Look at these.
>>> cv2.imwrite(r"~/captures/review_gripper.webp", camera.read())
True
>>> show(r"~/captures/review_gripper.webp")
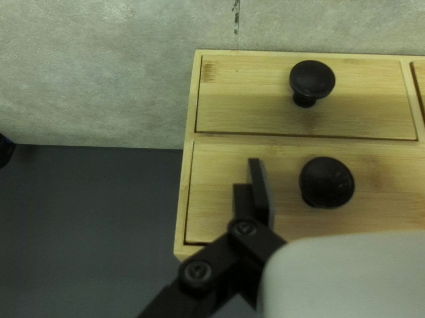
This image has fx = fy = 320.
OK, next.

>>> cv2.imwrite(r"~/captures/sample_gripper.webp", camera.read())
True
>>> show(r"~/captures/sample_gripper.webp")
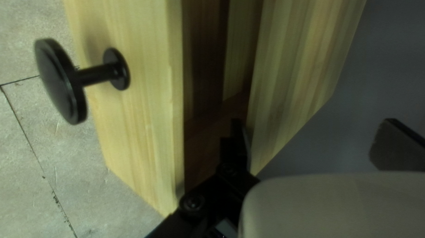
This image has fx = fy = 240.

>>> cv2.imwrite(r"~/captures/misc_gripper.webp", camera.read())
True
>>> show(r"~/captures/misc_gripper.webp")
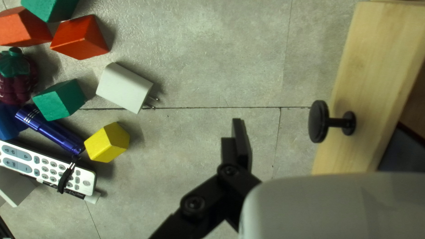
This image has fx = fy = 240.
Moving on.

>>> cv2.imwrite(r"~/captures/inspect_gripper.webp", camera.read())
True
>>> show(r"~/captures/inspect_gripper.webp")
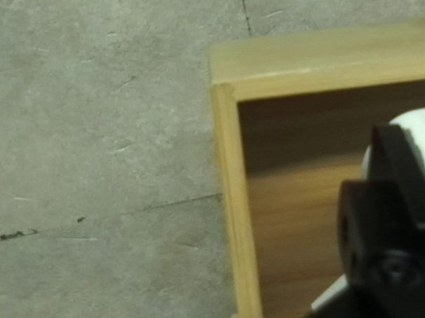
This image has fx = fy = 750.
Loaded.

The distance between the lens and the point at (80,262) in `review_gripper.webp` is 426 mm.
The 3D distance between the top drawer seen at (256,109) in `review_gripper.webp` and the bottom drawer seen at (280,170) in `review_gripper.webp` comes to 49 mm.
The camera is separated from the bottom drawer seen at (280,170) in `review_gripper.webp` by 202 mm.
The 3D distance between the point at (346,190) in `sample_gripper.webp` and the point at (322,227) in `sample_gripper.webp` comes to 18 mm.
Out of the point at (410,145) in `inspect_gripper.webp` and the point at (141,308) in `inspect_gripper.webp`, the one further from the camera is the point at (141,308) in `inspect_gripper.webp`.
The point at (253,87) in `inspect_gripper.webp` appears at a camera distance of 179 mm.
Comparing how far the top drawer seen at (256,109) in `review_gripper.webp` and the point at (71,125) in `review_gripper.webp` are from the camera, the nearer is the top drawer seen at (256,109) in `review_gripper.webp`.
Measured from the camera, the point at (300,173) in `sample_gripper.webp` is 463 mm away.
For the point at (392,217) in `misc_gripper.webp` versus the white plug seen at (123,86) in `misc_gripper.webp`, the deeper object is the white plug seen at (123,86) in `misc_gripper.webp`.
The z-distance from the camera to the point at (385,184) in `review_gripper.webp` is 199 mm.
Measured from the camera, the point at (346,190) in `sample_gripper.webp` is 75 mm away.
